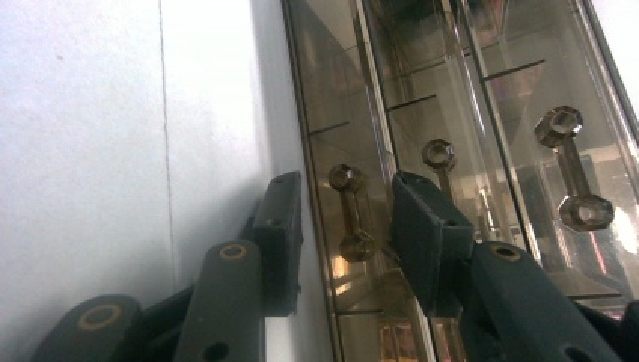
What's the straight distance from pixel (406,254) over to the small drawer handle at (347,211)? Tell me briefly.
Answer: Around 4 cm, point to point.
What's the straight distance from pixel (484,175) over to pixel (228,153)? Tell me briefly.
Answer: Around 8 cm, point to point.
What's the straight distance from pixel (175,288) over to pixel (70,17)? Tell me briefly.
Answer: Around 6 cm, point to point.
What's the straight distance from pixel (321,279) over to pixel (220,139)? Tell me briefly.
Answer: Around 7 cm, point to point.
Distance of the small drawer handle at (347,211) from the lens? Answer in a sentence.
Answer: It's about 12 cm away.
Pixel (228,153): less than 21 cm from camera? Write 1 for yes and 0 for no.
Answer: 1
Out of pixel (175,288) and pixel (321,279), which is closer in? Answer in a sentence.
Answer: It looks like pixel (175,288) is nearer.
